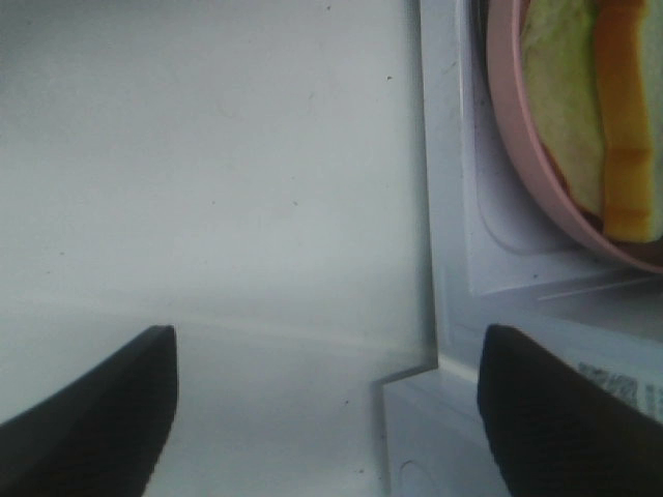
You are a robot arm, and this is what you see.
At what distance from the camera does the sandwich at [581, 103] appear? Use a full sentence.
The sandwich at [581, 103] appears at a camera distance of 22.8 cm.
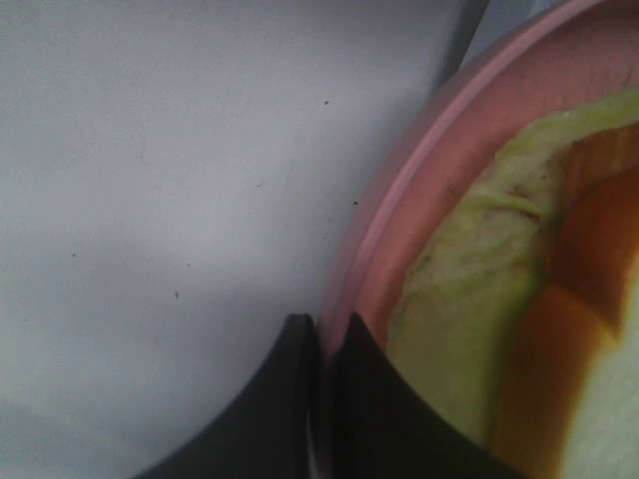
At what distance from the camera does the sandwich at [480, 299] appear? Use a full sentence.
The sandwich at [480, 299] appears at a camera distance of 12.0 cm.
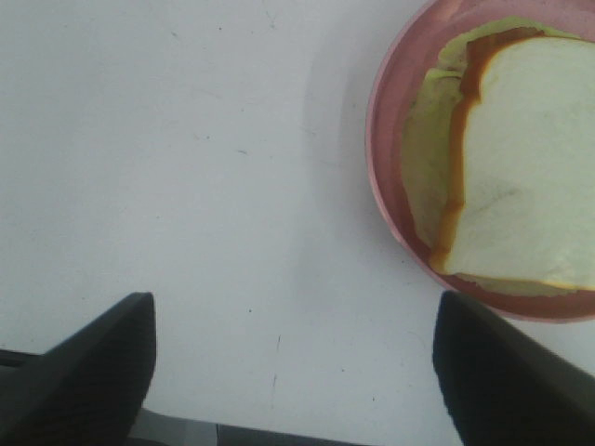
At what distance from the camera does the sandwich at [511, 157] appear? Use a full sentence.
The sandwich at [511, 157] appears at a camera distance of 24.4 cm.
